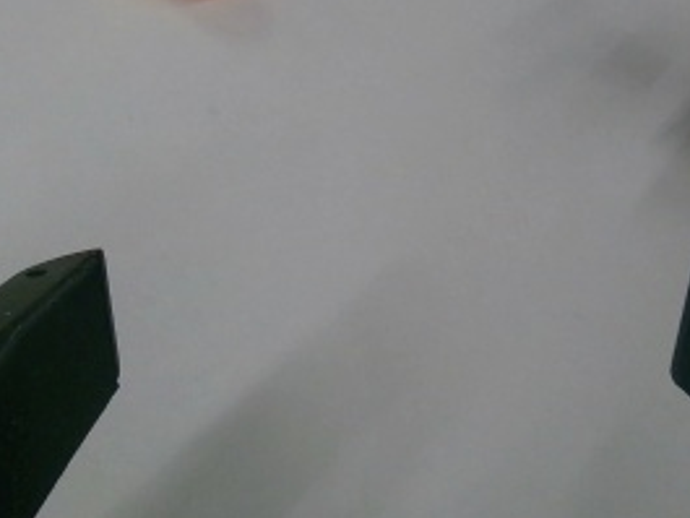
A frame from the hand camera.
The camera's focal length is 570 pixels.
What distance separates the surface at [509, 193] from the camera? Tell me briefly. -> Estimated at 21.7 cm.
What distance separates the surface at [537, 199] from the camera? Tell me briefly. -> Estimated at 21.9 cm.
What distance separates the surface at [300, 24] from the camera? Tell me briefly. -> Estimated at 25.1 cm.
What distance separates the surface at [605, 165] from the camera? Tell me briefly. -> Estimated at 24.1 cm.
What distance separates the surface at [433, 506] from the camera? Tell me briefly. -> Estimated at 14.3 cm.
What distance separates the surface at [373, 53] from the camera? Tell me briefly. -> Estimated at 25.1 cm.
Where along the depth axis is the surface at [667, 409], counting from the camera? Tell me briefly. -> 17.5 cm or so.
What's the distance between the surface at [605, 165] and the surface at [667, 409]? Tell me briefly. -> ~10.9 cm
